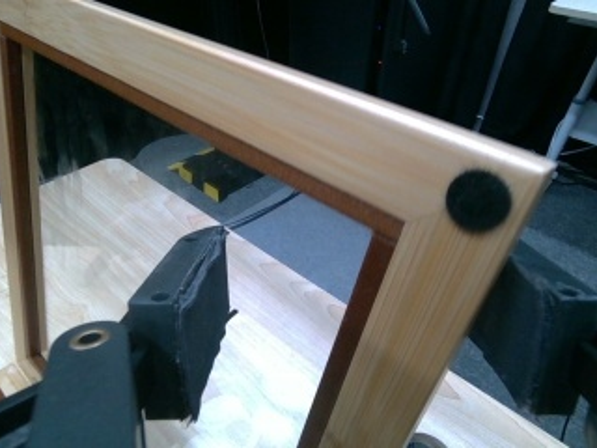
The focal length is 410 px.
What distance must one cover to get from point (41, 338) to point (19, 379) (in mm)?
35

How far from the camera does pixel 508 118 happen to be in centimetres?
179.5

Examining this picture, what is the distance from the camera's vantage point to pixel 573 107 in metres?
1.419

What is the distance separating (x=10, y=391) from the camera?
0.252 m

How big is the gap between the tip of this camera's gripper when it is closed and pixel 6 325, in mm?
392

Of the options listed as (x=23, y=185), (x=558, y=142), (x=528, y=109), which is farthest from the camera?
(x=528, y=109)

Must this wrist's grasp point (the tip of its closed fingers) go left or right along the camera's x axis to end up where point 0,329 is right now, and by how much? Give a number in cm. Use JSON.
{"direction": "left", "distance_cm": 28.1}

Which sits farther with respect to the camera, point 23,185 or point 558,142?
point 558,142

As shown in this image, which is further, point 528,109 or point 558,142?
point 528,109

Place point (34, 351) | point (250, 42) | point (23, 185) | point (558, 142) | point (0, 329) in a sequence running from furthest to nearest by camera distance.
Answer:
point (558, 142), point (250, 42), point (0, 329), point (34, 351), point (23, 185)

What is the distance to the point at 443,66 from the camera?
1.846 metres

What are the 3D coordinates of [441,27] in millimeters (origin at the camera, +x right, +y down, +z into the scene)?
(577, -795, 1616)

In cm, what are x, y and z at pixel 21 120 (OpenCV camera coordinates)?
(-12.3, -4.6, 18.2)

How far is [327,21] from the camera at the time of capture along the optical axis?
129.4 cm

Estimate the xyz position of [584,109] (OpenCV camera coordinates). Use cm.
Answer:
(105.6, -42.3, 146.1)

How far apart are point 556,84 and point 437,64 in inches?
19.17

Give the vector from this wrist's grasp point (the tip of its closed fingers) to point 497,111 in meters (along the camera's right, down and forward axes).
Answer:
(0.887, -0.516, 1.692)

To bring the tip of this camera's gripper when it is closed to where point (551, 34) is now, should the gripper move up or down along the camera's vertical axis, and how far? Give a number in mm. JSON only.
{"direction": "up", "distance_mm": 739}

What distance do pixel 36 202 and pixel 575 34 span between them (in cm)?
187.4

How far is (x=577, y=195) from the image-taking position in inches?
64.43

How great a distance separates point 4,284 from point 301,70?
121.1 centimetres

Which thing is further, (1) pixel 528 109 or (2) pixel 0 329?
(1) pixel 528 109

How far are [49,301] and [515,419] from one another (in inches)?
13.56

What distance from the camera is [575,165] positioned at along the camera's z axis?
1711mm

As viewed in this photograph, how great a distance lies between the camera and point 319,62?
1.389 m

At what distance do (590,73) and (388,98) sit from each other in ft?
2.183

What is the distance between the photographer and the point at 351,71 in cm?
140.3
